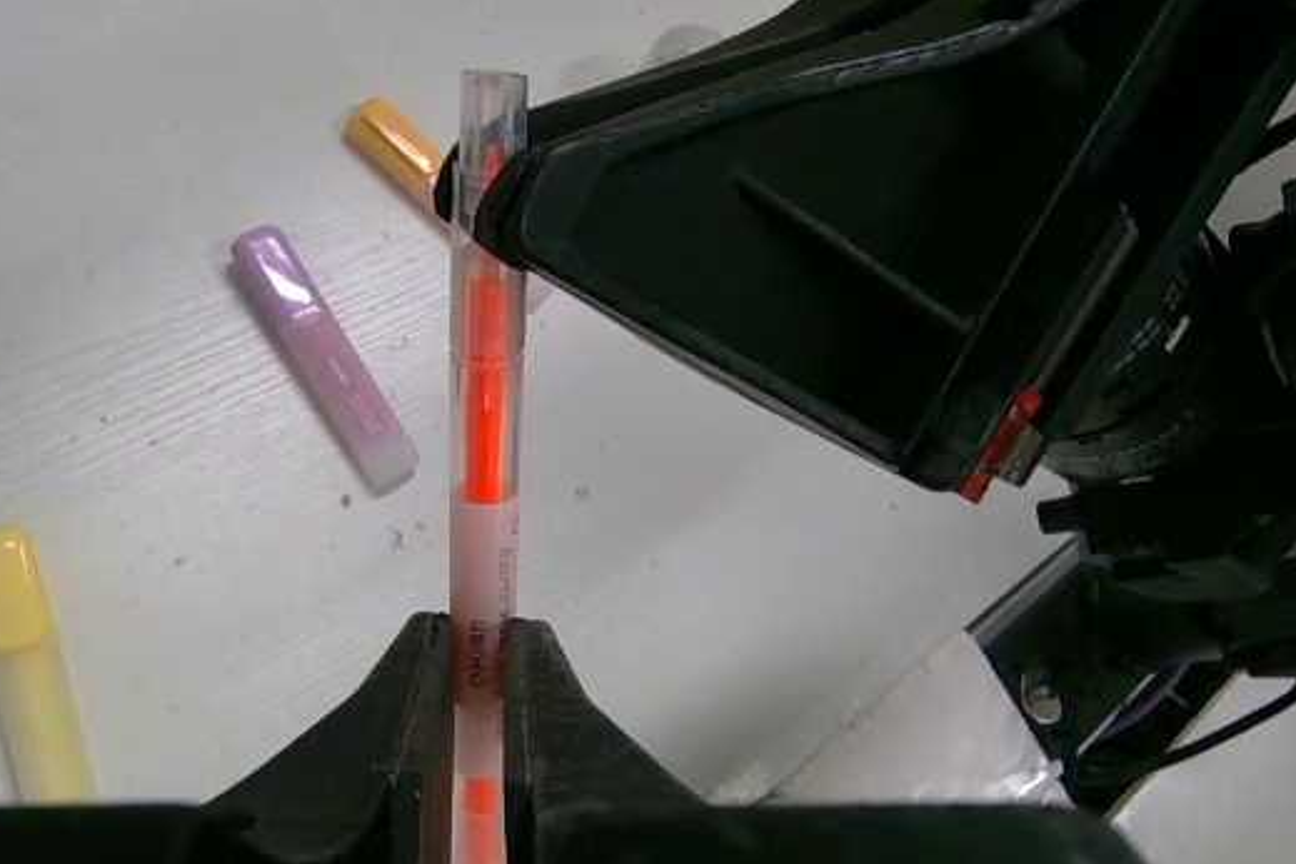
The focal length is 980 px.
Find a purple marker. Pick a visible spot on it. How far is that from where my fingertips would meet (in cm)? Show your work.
Where the fingertips would meet: pixel (488, 634), depth ≈ 14.9 cm
Purple marker: pixel (273, 275), depth ≈ 40.2 cm
Ahead = object depth - fingertip depth = 40.2 - 14.9 = 25.3 cm
Right of the fingertips ≈ -9.8 cm
Down from the fingertips ≈ -12.0 cm
Total distance = √(ahead² + right² + down²) = √(25.3² + (-9.8)² + (-12.0)²) = 29.7 cm
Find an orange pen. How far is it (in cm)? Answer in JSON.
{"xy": [488, 290], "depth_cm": 12.3}
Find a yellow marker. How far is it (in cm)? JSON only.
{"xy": [11, 603], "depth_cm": 34.0}
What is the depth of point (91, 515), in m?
0.367
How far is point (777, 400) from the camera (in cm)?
14.3
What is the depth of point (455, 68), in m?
0.474
